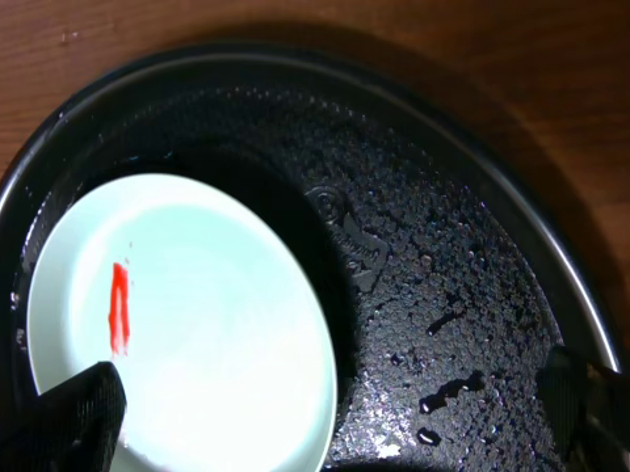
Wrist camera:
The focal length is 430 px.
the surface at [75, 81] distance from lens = 246 mm
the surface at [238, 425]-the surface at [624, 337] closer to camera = the surface at [624, 337]
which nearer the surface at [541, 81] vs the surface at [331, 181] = the surface at [541, 81]
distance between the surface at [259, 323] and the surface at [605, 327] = 144 mm
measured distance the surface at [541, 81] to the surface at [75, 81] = 243 mm
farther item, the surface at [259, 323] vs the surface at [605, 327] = the surface at [259, 323]
